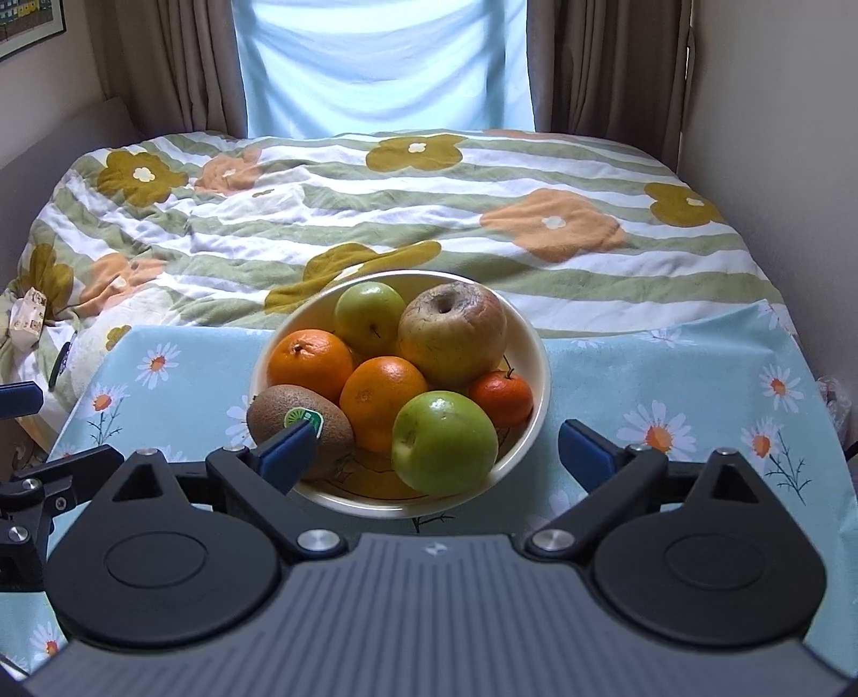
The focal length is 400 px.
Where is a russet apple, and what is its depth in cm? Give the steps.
Pixel: (453, 333)
Endpoints: (417, 296), (494, 369)
Span in pixels = √((494 − 417)² + (369 − 296)²) = 106 px
Physical span ≈ 6.9 cm
Depth = focal length × physical span ÷ span in pixels = 400 × 6.9 ÷ 106 = 26.0 cm
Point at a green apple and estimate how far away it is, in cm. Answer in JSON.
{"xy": [443, 443], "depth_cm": 18.0}
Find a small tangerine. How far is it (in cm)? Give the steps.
Pixel: (504, 398)
Endpoints: (484, 374), (526, 421)
Span in pixels = √((526 − 484)² + (421 − 374)²) = 63 px
Physical span ≈ 3.8 cm
Depth = focal length × physical span ÷ span in pixels = 400 × 3.8 ÷ 63 = 24.1 cm
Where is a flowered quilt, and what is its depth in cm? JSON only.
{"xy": [375, 214], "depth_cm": 84.2}
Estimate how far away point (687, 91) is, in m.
0.961
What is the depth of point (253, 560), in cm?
4.8
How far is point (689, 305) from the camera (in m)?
0.564
